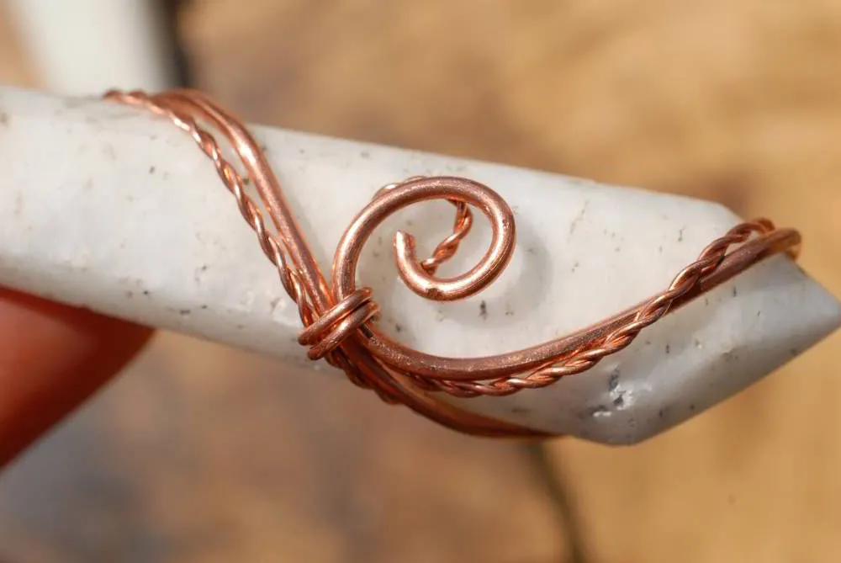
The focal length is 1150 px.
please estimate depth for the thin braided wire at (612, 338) About 5.4 centimetres.
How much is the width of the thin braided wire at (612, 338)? About 0.1 centimetres.
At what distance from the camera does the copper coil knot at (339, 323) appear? About 5.5 centimetres.
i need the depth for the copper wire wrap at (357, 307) About 5.5 centimetres.
